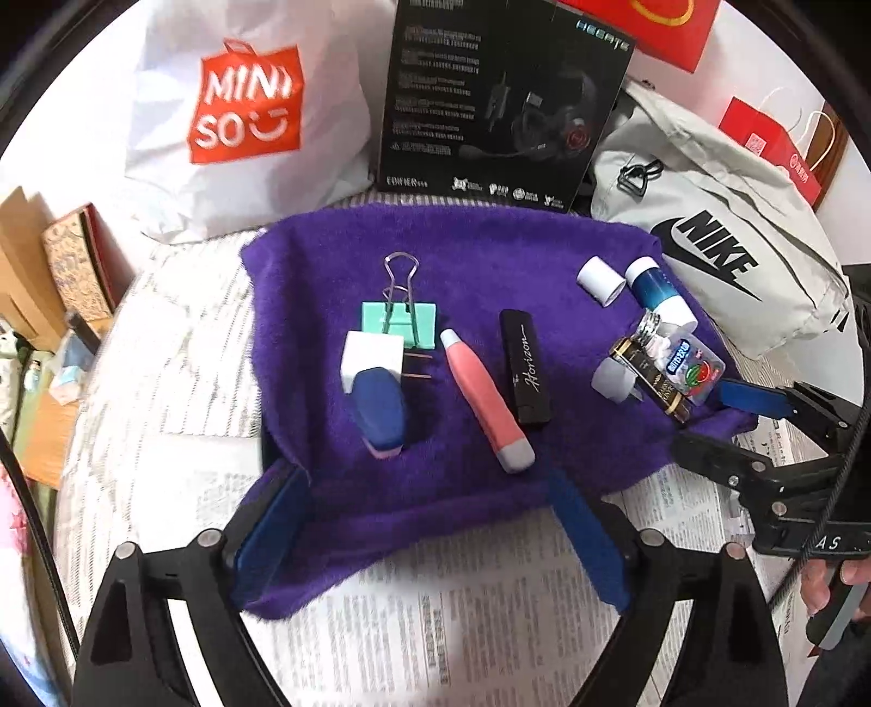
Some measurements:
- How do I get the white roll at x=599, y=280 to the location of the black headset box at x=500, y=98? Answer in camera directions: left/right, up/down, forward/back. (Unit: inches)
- 2.7 inches left, then 6.5 inches up, then 0.6 inches back
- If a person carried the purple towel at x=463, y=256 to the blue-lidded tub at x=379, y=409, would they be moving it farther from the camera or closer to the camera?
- closer
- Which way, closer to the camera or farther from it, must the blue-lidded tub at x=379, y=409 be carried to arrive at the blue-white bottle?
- farther
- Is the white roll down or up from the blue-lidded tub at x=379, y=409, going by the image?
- up
